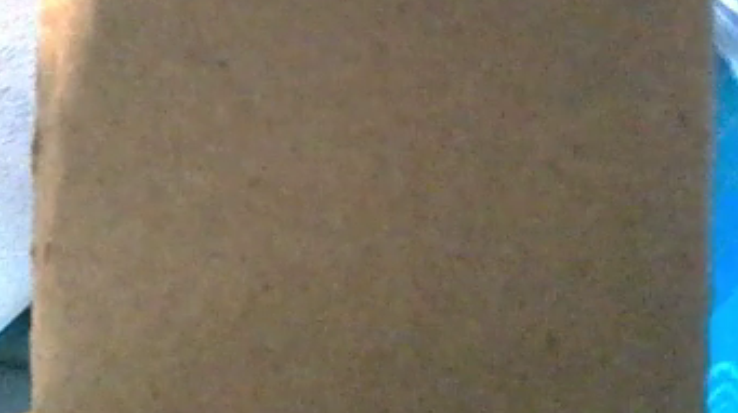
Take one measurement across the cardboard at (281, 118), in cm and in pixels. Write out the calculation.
Physical span ≈ 4.1 cm
Opposite edges: (37, 118), (708, 118)
Apparent span = 708 − 37 = 671 px
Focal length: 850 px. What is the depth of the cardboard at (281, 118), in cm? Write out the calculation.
Distance from the camera = focal length × physical span / apparent span = 850 × 4.1 / 671 = 5.2 cm
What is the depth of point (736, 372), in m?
0.73
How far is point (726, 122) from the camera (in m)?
0.75
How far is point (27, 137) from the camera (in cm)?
33.2
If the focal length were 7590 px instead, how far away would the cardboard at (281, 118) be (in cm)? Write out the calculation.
Distance from the camera = focal length × physical span / apparent span = 7590 × 4.1 / 671 = 46.4 cm
